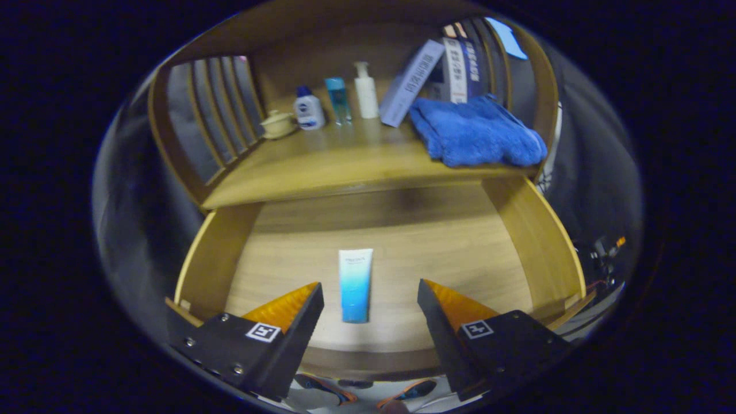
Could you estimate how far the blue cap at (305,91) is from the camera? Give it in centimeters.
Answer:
31.3 centimeters
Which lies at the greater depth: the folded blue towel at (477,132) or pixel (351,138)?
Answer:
pixel (351,138)
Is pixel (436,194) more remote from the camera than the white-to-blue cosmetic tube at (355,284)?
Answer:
yes
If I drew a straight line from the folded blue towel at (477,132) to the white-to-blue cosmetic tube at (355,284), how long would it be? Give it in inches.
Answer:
10.6 inches
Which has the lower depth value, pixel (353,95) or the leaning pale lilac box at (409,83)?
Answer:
the leaning pale lilac box at (409,83)
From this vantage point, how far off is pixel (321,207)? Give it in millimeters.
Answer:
351 millimeters
